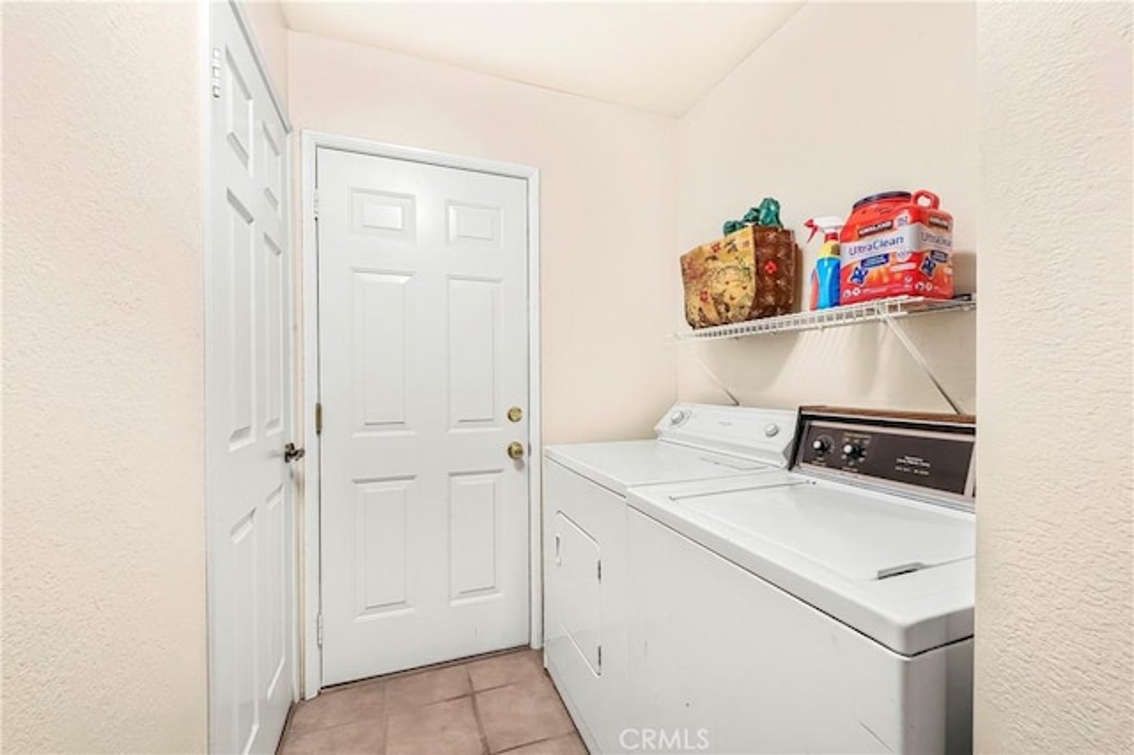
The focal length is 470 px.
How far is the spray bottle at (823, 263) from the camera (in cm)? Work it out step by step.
Edges: (822, 217), (828, 309)
Real span ≈ 28.1 cm
Span in the image = √((828 - 822)² + (309 - 217)²) = 92 px
Depth = focal length × real span / span in the image = 470 × 28.1 / 92 = 143.6 cm
